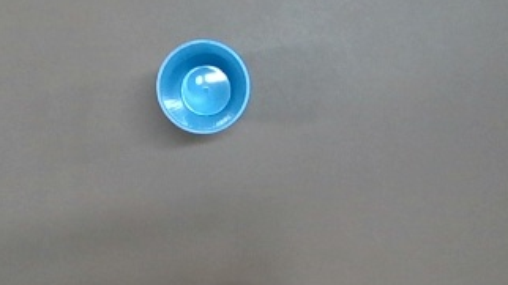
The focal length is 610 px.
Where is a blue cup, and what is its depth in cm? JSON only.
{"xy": [205, 87], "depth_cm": 60.1}
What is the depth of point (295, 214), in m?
0.657
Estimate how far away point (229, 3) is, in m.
0.629
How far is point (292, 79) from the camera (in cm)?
63.9
